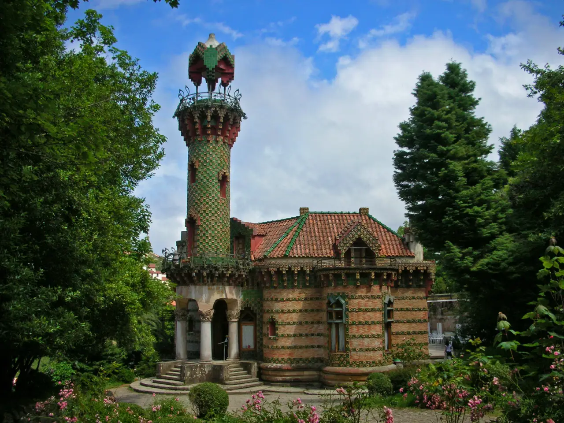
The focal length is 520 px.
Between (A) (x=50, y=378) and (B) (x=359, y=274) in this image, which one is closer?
(A) (x=50, y=378)

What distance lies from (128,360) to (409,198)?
18.5 m

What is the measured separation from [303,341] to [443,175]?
1087 cm

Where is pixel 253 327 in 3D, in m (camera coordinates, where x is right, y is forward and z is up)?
(-1.51, 27.48, -6.07)

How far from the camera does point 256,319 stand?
27.3 m

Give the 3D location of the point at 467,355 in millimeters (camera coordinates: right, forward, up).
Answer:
(8999, 25438, -6988)

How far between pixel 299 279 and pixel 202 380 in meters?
6.68

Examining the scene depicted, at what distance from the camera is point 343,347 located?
2473cm

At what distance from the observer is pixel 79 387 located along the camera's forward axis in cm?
1494

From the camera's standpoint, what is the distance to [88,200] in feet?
51.5

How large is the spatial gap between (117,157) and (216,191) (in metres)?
8.63

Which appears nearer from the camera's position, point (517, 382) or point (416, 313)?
point (517, 382)

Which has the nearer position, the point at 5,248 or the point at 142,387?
the point at 5,248

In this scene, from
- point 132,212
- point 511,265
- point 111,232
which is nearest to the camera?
point 111,232

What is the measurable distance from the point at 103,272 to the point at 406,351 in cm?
1526

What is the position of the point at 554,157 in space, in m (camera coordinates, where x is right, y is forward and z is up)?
(11.05, 21.23, 2.21)

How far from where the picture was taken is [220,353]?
2875 centimetres

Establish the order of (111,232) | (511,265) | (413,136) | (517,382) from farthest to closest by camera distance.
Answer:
1. (413,136)
2. (511,265)
3. (111,232)
4. (517,382)

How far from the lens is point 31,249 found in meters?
12.6

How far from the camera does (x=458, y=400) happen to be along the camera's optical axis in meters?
10.9

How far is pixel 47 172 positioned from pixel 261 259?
1570 centimetres

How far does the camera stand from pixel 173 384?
79.6 ft

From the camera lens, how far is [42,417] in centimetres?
1222
